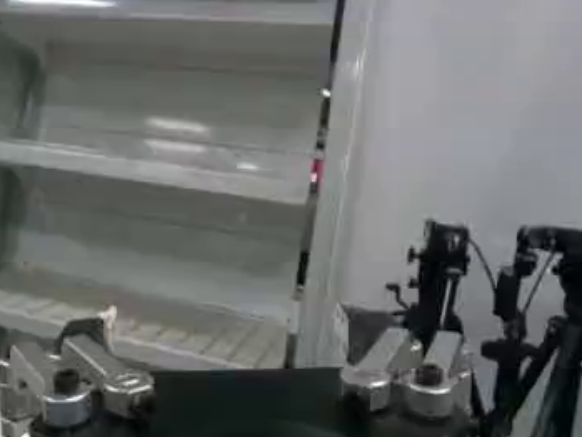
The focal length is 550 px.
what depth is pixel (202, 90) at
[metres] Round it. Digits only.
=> 1.5
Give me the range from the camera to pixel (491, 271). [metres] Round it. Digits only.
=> 1.5
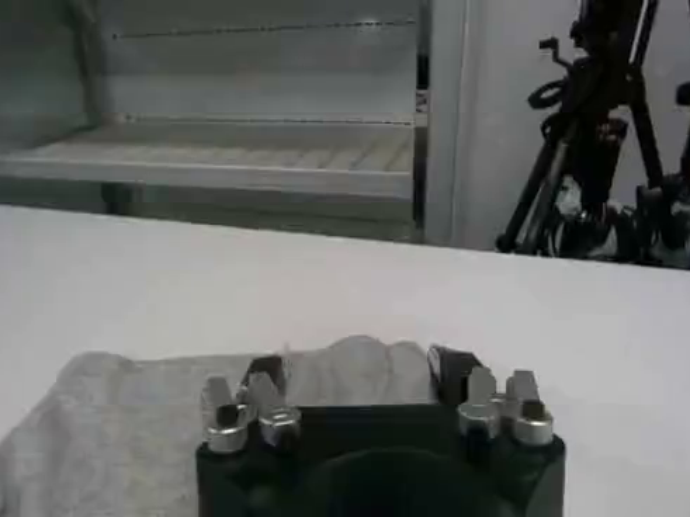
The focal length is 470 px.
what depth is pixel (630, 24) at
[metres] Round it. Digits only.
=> 0.6
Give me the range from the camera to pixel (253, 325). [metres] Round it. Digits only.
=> 0.3
